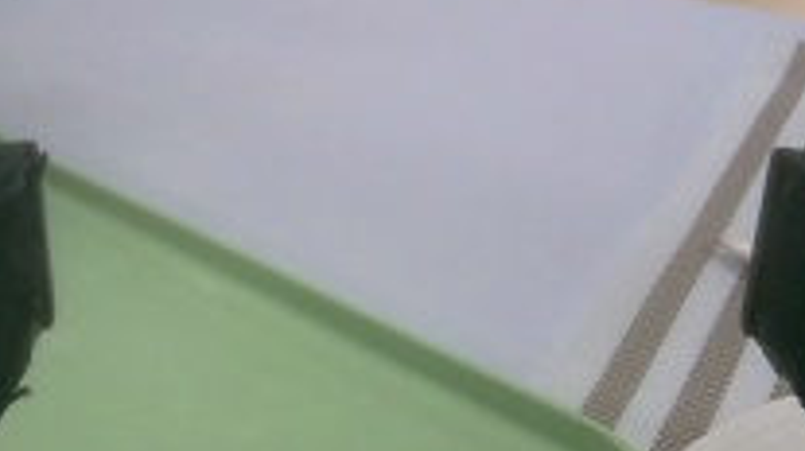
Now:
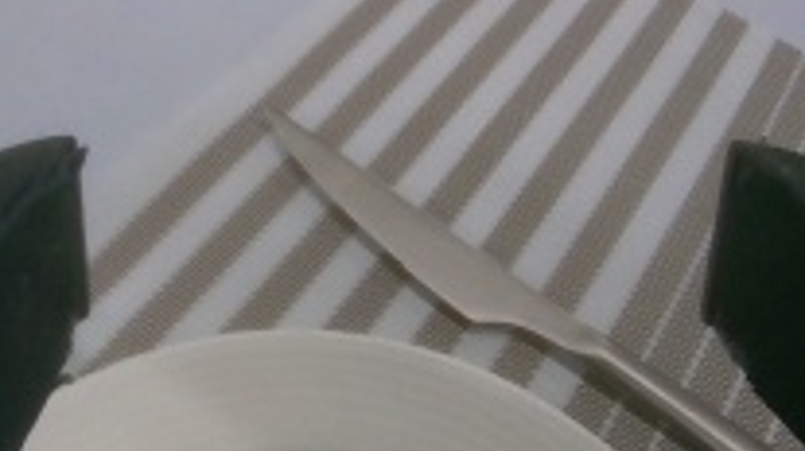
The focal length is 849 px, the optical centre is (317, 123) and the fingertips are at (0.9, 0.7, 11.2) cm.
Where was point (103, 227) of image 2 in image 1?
[599, 348]
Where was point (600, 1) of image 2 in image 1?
out of view
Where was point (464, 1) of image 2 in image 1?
out of view
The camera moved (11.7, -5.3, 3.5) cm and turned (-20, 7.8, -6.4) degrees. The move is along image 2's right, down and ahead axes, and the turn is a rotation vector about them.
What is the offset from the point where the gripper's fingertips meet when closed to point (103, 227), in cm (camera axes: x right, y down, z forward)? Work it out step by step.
Same point in image 1: (599, 348)
Lens distortion: small
With the camera's turn undone = (599, 348) rotated by (20, -7.8, 6.4) degrees = (459, 66)
Disparity in x = 459 - 103 = 356 px
Pixels from centre = 459 - 317 = 142 px
Depth = (focal length * move right - pixels from centre * move ahead) / disparity = (849 * 11.7 - 142 * 3.5) / 356 = (9933.3 - 497) / 356 = 9436.3 / 356 = 26.5 cm
Right of the camera = (x - centre x) * depth / focal length = (103 - 317) * 26.5 / 849 = -6.7 cm
Down from the camera = (y - centre y) * depth / focal length = (227 - 123) * 26.5 / 849 = 3.2 cm
Offset = (right, down, depth) - fingertips = (-6.7, 3.2, 26.5) - (0.9, 0.7, 11.2) = (-7.6, 2.5, 15.3) cm
If I closed now, would that point be between the fingertips? no
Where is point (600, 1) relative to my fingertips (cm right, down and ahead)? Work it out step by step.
Same point in image 1: out of view, so can't triangulate
Depth ~ 33.3 cm
Right of the camera = (x - centre x) * depth / focal length = (600 - 317) * 33.3 / 849 = 11.1 cm
Down from the camera = (y - centre y) * depth / focal length = (1 - 123) * 33.3 / 849 = -4.8 cm
Offset = (right, down, depth) - fingertips = (11.1, -4.8, 33.3) - (0.9, 0.7, 11.2) = (10.2, -5.5, 22.1) cm
If I closed now, would that point be between the fingertips? no
